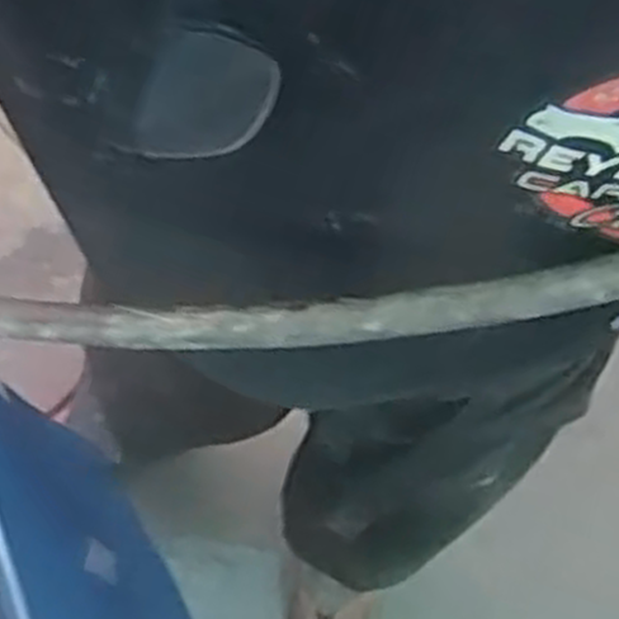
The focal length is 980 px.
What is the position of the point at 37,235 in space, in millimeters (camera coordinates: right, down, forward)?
(-487, -130, 1717)

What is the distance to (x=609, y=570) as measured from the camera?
1.75 m

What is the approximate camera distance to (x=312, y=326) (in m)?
0.29

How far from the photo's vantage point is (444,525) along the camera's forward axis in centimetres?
79.6

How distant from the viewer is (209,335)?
295mm

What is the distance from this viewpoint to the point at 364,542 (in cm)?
88.6

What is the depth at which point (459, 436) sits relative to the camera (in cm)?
60.8

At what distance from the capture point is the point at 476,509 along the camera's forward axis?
751 mm

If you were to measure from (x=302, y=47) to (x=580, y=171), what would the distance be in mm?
80

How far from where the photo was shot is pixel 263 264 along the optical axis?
1.165ft

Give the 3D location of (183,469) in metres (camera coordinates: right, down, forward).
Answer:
(-0.191, 0.236, 1.502)

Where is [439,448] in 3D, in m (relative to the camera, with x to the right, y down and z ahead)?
(0.075, 0.080, 0.622)

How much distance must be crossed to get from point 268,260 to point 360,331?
0.248 feet

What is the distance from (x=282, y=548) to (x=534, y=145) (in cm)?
129.9

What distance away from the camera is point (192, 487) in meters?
1.50
